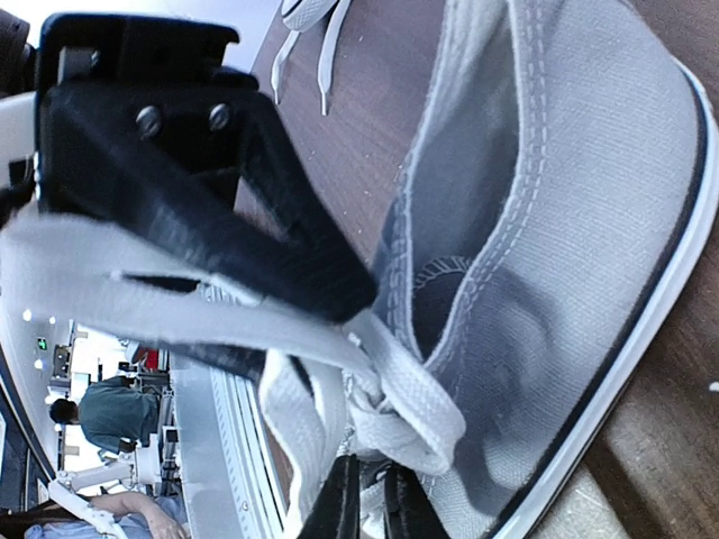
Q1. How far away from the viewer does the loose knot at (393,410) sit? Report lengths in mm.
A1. 73

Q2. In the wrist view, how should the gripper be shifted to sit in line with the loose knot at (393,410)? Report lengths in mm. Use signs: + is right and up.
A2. [4, 31]

